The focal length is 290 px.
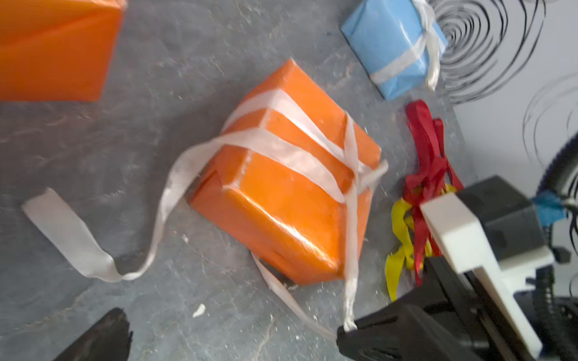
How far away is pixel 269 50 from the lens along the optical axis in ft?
1.138

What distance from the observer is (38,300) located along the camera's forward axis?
175 millimetres

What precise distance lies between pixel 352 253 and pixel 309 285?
95 millimetres

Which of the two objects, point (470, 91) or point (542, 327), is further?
point (470, 91)

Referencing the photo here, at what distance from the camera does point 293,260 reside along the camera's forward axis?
241mm

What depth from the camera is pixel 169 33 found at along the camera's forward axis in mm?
267

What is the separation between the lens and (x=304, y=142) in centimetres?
23.6

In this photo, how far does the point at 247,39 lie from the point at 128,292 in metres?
0.271

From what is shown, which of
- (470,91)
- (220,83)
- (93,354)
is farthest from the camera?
(470,91)

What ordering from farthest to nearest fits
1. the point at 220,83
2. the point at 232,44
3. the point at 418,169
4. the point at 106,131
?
the point at 418,169 > the point at 232,44 > the point at 220,83 > the point at 106,131

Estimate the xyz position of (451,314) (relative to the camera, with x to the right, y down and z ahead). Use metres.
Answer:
(0.102, 0.079, 0.204)

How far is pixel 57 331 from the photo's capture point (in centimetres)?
17.8

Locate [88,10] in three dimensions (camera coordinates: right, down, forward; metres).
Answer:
(-0.100, -0.079, 0.129)

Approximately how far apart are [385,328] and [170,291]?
15.9cm

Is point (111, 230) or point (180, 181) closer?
point (111, 230)

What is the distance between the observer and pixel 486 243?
0.536ft

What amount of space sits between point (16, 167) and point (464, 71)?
80.6 cm

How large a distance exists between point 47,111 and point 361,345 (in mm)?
273

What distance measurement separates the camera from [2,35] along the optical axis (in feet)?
0.397

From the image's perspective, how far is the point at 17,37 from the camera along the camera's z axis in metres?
0.126

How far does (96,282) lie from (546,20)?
0.808 m

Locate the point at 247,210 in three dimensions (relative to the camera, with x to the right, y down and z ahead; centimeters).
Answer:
(-3.0, 1.9, 20.2)

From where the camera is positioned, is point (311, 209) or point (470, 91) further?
point (470, 91)
